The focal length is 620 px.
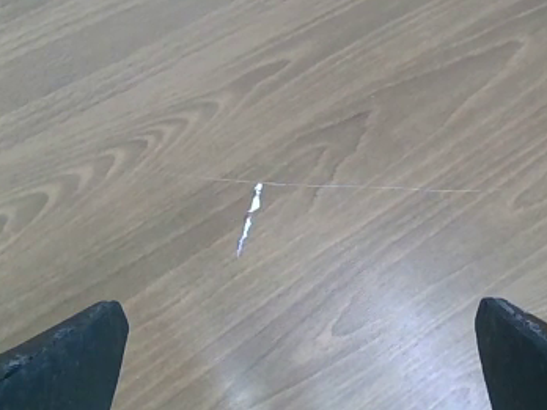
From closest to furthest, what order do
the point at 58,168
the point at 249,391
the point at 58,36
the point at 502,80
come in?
the point at 249,391 → the point at 58,168 → the point at 58,36 → the point at 502,80

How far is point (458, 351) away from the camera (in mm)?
371

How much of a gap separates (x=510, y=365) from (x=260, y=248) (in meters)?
0.260

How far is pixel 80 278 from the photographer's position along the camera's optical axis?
0.359 m

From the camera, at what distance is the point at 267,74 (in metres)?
0.414

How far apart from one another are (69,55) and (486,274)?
30.1 cm

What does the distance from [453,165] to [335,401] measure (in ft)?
0.573

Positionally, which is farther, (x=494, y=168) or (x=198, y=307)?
(x=494, y=168)

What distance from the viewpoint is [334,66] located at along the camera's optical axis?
422 mm

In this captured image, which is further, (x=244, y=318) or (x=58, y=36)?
(x=58, y=36)

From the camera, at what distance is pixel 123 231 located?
37.0 centimetres

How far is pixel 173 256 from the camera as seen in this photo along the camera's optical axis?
0.369 m

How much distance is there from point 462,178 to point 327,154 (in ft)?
0.305

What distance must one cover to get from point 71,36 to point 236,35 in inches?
4.16

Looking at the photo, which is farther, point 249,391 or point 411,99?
point 411,99

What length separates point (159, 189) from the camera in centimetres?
38.1

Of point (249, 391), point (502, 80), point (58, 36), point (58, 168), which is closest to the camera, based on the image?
point (249, 391)

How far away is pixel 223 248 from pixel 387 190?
4.44 inches

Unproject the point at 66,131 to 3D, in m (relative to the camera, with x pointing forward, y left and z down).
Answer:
(0.385, 0.126, -0.045)

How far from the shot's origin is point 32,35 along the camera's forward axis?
0.402 m

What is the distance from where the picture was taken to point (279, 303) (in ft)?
1.206

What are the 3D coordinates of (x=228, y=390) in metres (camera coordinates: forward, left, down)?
(0.349, 0.026, 0.107)

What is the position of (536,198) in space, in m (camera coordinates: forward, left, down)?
(0.410, -0.180, -0.004)
